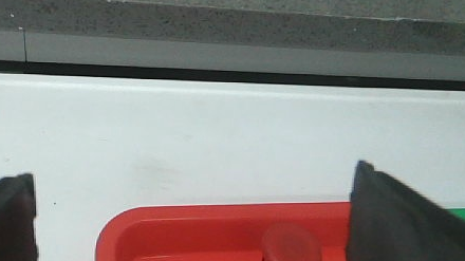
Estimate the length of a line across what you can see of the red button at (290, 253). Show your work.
True size ≈ 3.7 cm
Endpoints: (263, 253), (320, 253)
Size in the image = 320 − 263 = 57 px
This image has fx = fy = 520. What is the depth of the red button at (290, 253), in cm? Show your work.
Distance from the camera = focal length × true size / size in the image = 520 × 3.7 / 57 = 33.8 cm
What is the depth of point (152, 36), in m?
0.527
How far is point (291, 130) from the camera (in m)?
0.533
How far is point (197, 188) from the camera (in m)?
0.457
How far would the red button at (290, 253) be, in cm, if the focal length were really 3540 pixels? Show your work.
Distance from the camera = focal length × true size / size in the image = 3540 × 3.7 / 57 = 229.8 cm
